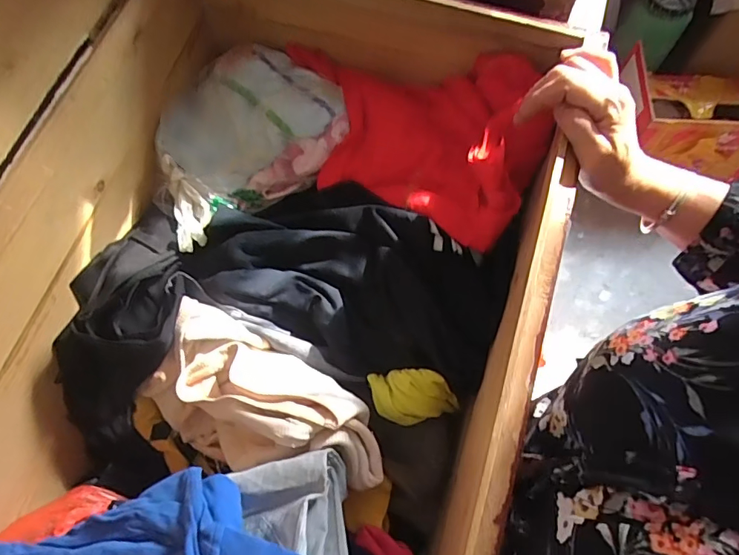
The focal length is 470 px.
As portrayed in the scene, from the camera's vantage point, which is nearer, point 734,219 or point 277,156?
point 734,219

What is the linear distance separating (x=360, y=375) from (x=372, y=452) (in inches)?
3.57

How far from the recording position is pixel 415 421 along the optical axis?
472 mm

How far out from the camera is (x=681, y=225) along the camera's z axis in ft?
1.332

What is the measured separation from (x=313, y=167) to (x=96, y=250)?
25.4cm

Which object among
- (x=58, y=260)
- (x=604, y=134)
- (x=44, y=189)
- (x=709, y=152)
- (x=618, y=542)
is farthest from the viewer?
(x=709, y=152)

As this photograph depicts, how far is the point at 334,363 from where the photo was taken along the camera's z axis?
51.9cm

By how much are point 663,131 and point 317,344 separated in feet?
4.143

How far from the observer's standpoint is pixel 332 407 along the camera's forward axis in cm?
43.9

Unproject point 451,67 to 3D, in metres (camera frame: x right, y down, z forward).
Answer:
(0.089, -0.229, 0.509)

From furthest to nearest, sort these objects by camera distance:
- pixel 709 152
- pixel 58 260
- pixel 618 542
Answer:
pixel 709 152, pixel 58 260, pixel 618 542

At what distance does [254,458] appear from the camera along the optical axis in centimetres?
45.8

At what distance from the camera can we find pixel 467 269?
48.4 cm

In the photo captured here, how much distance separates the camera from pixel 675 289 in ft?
4.754

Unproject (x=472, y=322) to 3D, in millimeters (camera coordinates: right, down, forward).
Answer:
(103, 45, 467)

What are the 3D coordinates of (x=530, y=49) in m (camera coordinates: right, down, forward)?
(0.157, -0.223, 0.456)

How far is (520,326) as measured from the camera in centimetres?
33.8

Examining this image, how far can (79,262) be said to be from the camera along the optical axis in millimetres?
493

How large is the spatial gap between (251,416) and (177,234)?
225 mm

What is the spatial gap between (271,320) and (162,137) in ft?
0.795

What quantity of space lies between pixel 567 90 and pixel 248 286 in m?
0.361

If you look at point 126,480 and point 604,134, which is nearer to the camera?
point 604,134
